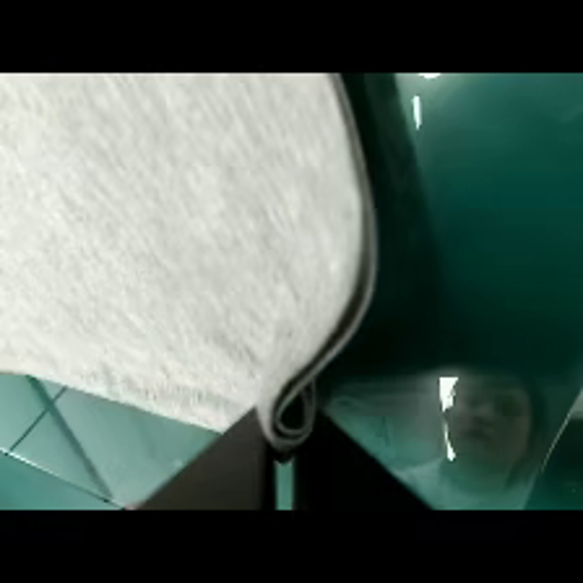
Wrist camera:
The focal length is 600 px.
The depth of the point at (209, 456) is 0.126m.
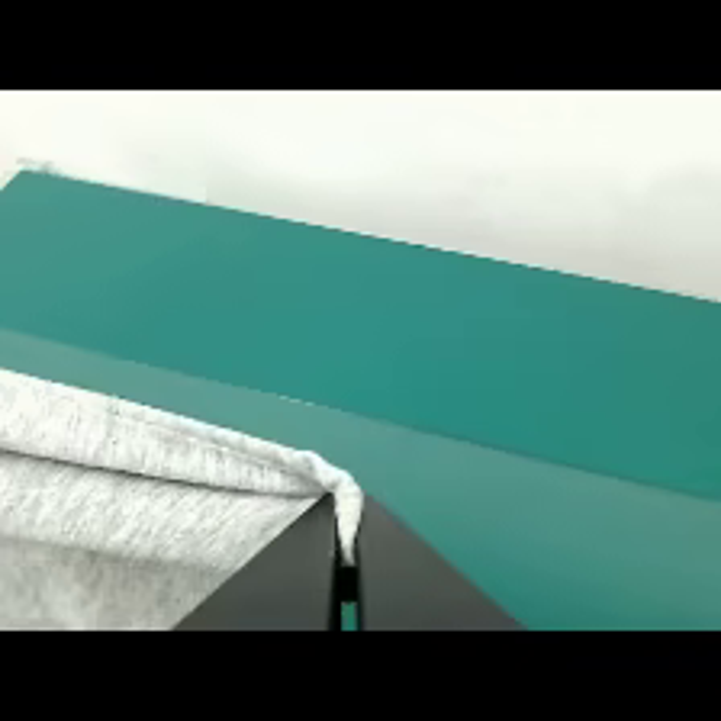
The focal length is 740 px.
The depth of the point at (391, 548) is 0.133m.
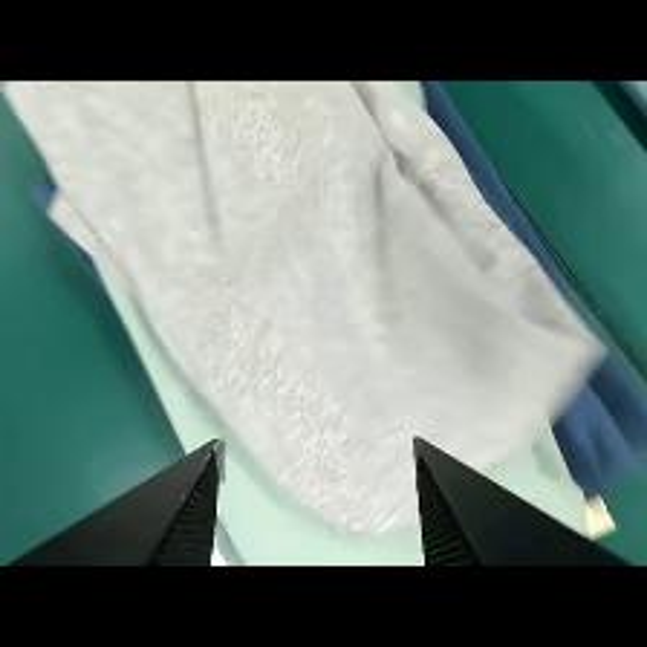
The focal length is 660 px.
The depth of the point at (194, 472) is 0.145m.
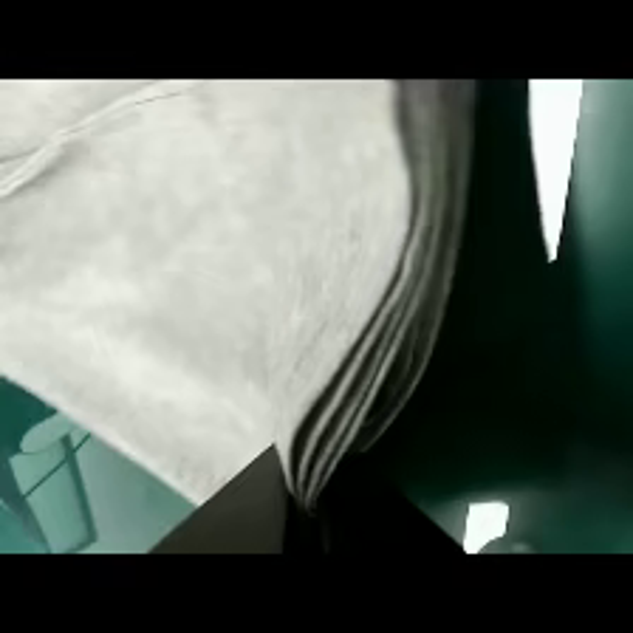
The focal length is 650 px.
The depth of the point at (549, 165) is 0.101m.
